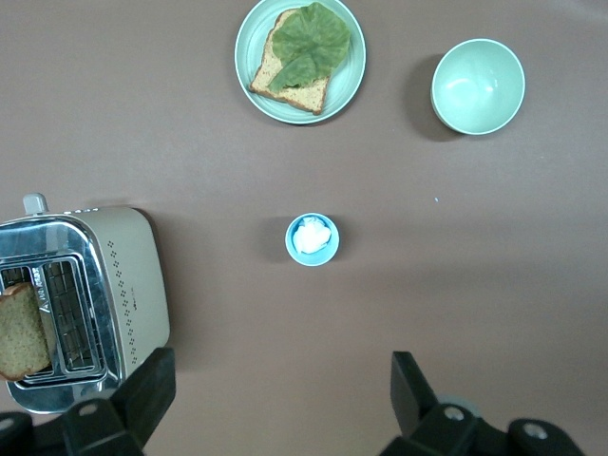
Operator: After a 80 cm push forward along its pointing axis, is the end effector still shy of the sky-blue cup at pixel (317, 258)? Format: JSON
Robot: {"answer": false}
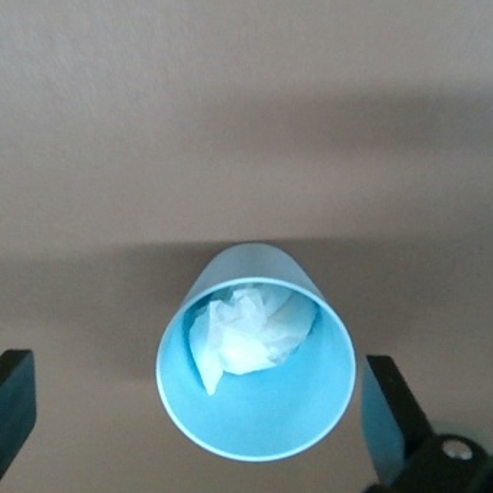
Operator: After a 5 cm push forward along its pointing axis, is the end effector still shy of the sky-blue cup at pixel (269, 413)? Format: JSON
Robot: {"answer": true}
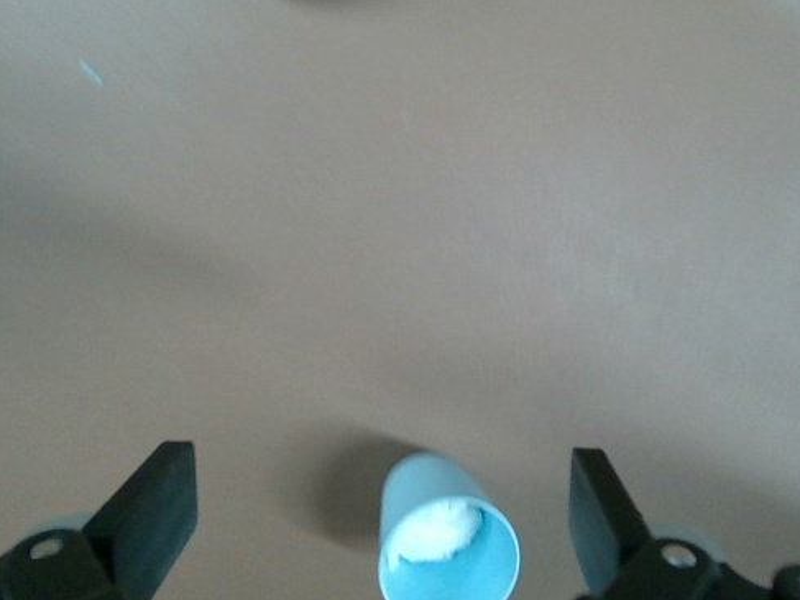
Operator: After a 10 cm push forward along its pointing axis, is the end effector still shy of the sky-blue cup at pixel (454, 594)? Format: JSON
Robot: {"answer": true}
